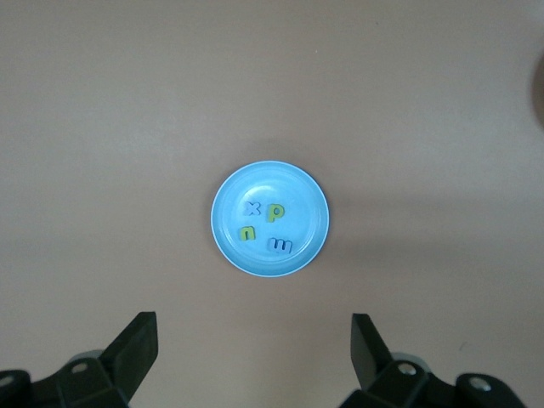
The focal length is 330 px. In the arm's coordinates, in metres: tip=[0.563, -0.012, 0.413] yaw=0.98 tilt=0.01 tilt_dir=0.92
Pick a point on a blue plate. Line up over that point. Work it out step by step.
Blue plate: pixel (269, 219)
Where the gripper would land: (265, 222)
Gap right in the picture ≈ 0.007 m
Gap up in the picture ≈ 0.004 m
Picture right, in the arm's axes = (cos(yaw), sin(yaw)) = (cos(0.98), sin(0.98)) = (0.557, 0.830)
Picture up, in the arm's axes = (-sin(yaw), cos(yaw)) = (-0.830, 0.557)
Move = gap right * picture right + gap up * picture up = 0.007 * (0.557, 0.830) + 0.004 * (-0.830, 0.557) = (0.001, 0.008) m
New position = tip + move = (0.563, -0.012) + (0.001, 0.008) = (0.564, -0.004) m
Length of the move = sqrt(0.001^2 + 0.008^2) = 0.008 m
Lined up before the move (within 0.02 m)? 0.008 < 0.02, so yes
